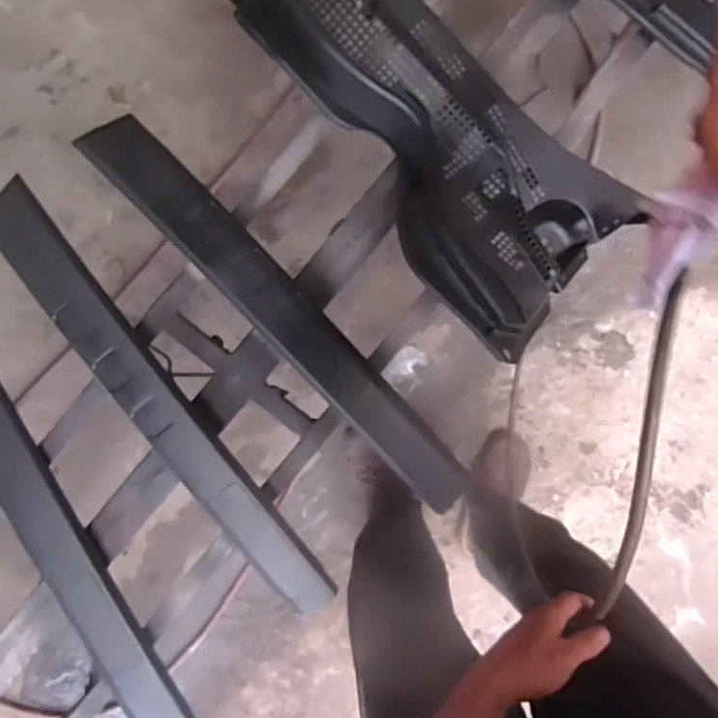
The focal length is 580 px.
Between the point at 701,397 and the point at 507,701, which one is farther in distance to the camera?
the point at 701,397

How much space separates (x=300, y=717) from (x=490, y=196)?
114.1cm

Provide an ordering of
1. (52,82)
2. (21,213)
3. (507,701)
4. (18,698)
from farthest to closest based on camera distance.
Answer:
(18,698) > (52,82) > (21,213) > (507,701)

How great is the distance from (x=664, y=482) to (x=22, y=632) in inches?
48.11

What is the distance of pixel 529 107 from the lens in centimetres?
119.7

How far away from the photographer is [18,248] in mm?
629

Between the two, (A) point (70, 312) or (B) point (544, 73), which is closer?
(A) point (70, 312)

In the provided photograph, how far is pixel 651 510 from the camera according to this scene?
1290 mm

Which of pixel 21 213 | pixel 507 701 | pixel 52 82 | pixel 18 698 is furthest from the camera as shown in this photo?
pixel 18 698

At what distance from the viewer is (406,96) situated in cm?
64.1

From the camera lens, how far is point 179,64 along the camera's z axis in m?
1.112

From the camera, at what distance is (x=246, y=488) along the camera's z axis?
2.287 feet

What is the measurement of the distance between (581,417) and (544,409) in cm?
7.6

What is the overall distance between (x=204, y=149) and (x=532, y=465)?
3.090 feet

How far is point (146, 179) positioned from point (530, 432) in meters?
0.941

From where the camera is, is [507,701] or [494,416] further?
[494,416]

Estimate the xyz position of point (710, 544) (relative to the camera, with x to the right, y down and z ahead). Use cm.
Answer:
(75.1, 39.5, 124.7)

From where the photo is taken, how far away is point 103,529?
692 mm

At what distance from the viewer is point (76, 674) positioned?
1178 millimetres

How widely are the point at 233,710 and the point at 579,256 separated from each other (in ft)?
3.762

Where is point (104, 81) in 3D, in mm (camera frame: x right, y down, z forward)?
(-483, -529, 1092)

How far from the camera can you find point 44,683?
1178 mm

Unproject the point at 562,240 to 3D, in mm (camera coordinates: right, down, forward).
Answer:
(267, -157, 764)
